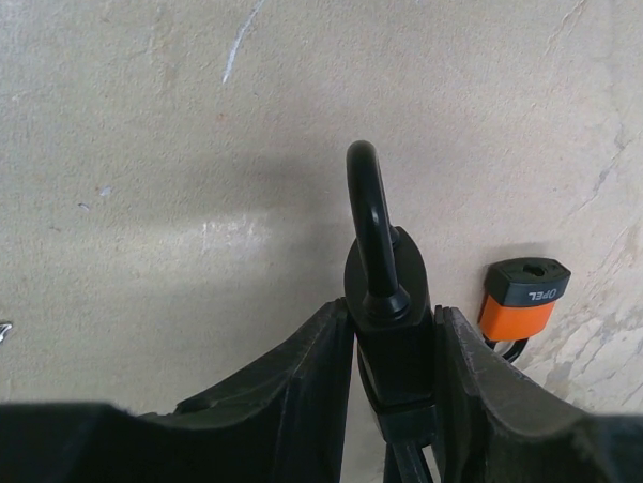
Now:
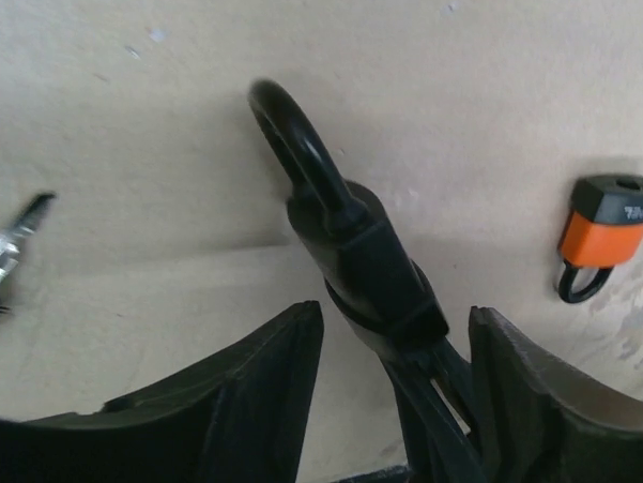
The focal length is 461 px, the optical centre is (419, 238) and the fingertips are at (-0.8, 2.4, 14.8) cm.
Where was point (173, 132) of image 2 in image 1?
[119, 264]
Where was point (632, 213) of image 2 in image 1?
[537, 297]
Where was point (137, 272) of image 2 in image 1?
[86, 380]
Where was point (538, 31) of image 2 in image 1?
[442, 154]
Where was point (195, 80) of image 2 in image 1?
[138, 222]
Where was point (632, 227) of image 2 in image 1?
[539, 306]
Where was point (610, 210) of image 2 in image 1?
[516, 295]
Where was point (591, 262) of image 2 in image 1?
[505, 337]
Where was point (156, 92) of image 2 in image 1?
[104, 234]
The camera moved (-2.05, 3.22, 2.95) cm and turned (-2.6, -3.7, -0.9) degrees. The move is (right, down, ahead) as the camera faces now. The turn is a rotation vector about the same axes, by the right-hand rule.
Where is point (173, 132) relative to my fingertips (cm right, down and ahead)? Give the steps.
Match in image 1: (119, 264)
Lens distortion: small
With the camera's turn undone = (119, 264) rotated by (2.6, 3.7, 0.9) degrees = (160, 238)
Disparity in y = 238 - 132 = 106 px
Pixels from centre = 238 - 238 = 0 px
Depth = (focal length · move down - pixels from centre · move ahead) / disparity = (461 · 3.22 - 0 · 2.95) / 106 = (1484.42 - 0) / 106 = 1484.42 / 106 = 14.0 cm
Right of the camera = (x - centre x) · depth / focal length = (173 - 419) · 14.0 / 461 = -7.5 cm
Down from the camera = (y - centre y) · depth / focal length = (132 - 238) · 14.0 / 461 = -3.2 cm
Offset = (right, down, depth) - fingertips = (-7.5, -3.2, 14.0) - (-0.8, 2.4, 14.8) = (-6.7, -5.6, -0.8) cm
Between the fingers? no
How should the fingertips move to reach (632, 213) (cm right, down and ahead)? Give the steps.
Match in image 1: (537, 297)
Lens distortion: small
With the camera's turn undone = (537, 297) rotated by (2.6, 3.7, 0.9) degrees = (568, 279)
Disparity in y = 279 - 213 = 66 px
Pixels from centre = 279 - 238 = 41 px
Depth = (focal length · move down - pixels from centre · move ahead) / disparity = (461 · 3.22 - 41 · 2.95) / 66 = (1484.42 - 120.95) / 66 = 1363.47 / 66 = 20.7 cm
Right of the camera = (x - centre x) · depth / focal length = (632 - 419) · 20.7 / 461 = 9.6 cm
Down from the camera = (y - centre y) · depth / focal length = (213 - 238) · 20.7 / 461 = -1.1 cm
Offset = (right, down, depth) - fingertips = (9.6, -1.1, 20.7) - (-0.8, 2.4, 14.8) = (10.4, -3.5, 5.9) cm
Between the fingers? no
